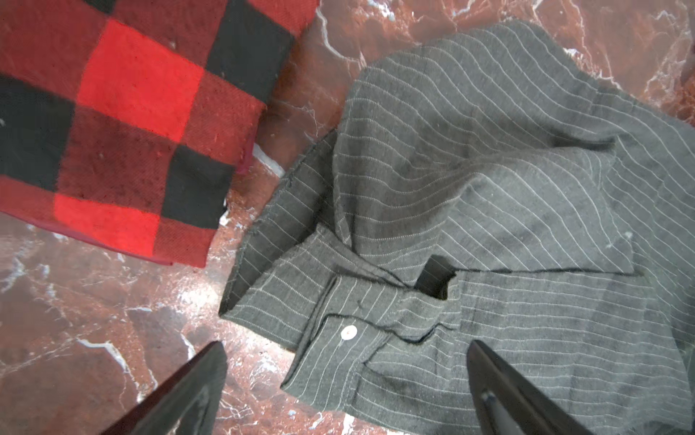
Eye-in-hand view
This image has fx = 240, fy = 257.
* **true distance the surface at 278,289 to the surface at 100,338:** 13.3 centimetres
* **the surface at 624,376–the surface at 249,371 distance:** 40.2 centimetres
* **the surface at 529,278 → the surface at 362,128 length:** 20.2 centimetres
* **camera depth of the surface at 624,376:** 27.3 centimetres
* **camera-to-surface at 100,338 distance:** 17.1 centimetres
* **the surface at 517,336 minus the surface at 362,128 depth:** 7.1 centimetres
